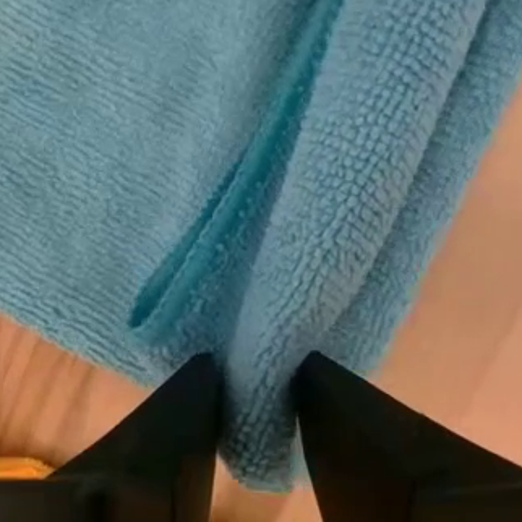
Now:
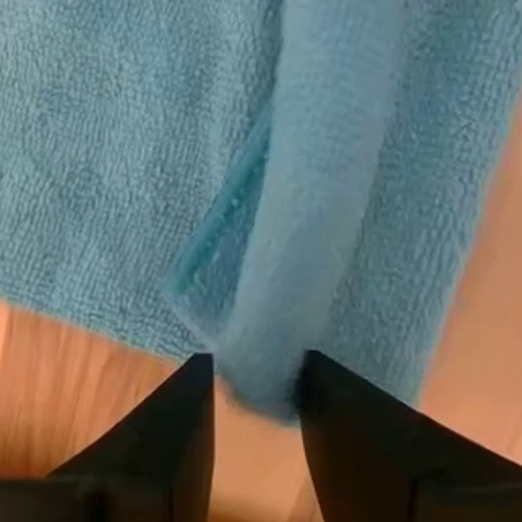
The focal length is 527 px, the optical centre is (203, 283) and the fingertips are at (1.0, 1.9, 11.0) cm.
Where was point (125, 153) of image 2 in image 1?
[86, 150]
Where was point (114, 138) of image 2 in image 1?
[77, 132]
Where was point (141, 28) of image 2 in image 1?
[122, 25]
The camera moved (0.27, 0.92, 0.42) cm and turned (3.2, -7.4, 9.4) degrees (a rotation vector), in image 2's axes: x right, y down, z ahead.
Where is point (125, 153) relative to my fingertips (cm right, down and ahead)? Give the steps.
Same point in image 1: (86, 150)
Lens distortion: small
Corrected for the turn = (86, 150) rotated by (-3.2, 7.4, -9.4) degrees = (139, 198)
Shift in y = 198 - 153 = 45 px
Pixels from centre = 198 - 283 = -85 px
Depth = (focal length * move down - pixels from centre * move ahead) / shift = (527 * 0.92 - (-85) * 0.42) / 45 = (484.84 - (-35.7)) / 45 = 520.54 / 45 = 11.6 cm
Right of the camera = (x - centre x) * depth / focal length = (125 - 203) * 11.6 / 527 = -1.7 cm
Down from the camera = (y - centre y) * depth / focal length = (153 - 283) * 11.6 / 527 = -2.9 cm
From the fingertips = (right, down, depth) - fingertips = (-1.7, -2.9, 11.6) - (1.0, 1.9, 11.0) = (-2.7, -4.8, 0.6) cm
Between the fingers? no
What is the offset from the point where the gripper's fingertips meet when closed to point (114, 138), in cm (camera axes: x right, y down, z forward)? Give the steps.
Same point in image 1: (77, 132)
Lens distortion: small
Corrected for the turn = (77, 132) rotated by (-3.2, 7.4, -9.4) degrees = (129, 183)
Shift in y = 183 - 138 = 45 px
Pixels from centre = 183 - 283 = -100 px
Depth = (focal length * move down - pixels from centre * move ahead) / shift = (527 * 0.92 - (-100) * 0.42) / 45 = (484.84 - (-42)) / 45 = 526.84 / 45 = 11.7 cm
Right of the camera = (x - centre x) * depth / focal length = (114 - 203) * 11.7 / 527 = -2.0 cm
Down from the camera = (y - centre y) * depth / focal length = (138 - 283) * 11.7 / 527 = -3.2 cm
From the fingertips = (right, down, depth) - fingertips = (-2.0, -3.2, 11.7) - (1.0, 1.9, 11.0) = (-3.0, -5.1, 0.7) cm
Between the fingers? no
